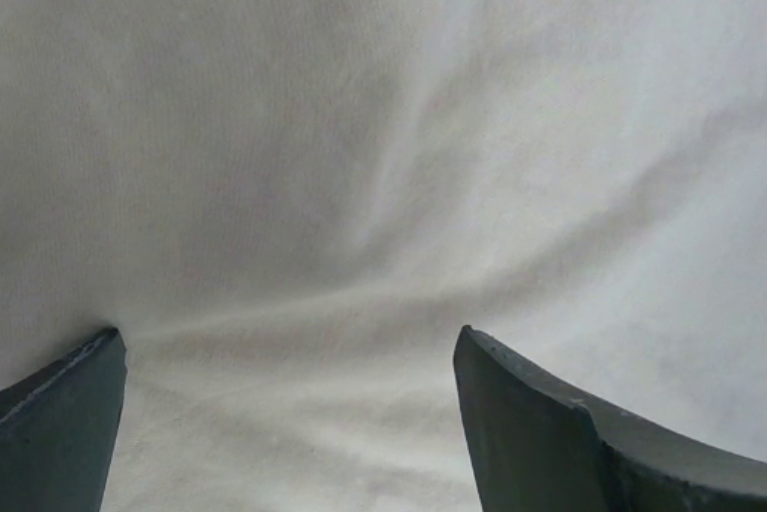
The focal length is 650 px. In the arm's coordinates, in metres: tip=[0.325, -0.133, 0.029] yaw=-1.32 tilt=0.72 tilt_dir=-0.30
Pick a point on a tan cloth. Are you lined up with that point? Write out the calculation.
Tan cloth: pixel (285, 138)
Where the gripper would land if lowered straight down: (257, 319)
Error right in the image: about 0.008 m
Error up in the image: about 0.046 m
Image right, in the arm's axes = (cos(yaw), sin(yaw)) = (cos(-1.32), sin(-1.32)) = (0.248, -0.969)
Image up, in the arm's axes = (-sin(yaw), cos(yaw)) = (0.969, 0.248)
Move = error right * image right + error up * image up = 0.008 * (0.248, -0.969) + 0.046 * (0.969, 0.248) = (0.047, 0.004) m
Goal = tip + move = (0.325, -0.133) + (0.047, 0.004) = (0.372, -0.129) m
Length of the move = sqrt(0.047^2 + 0.004^2) = 0.047 m
Lined up (within 0.02 m)? 0.047 >= 0.02, so no
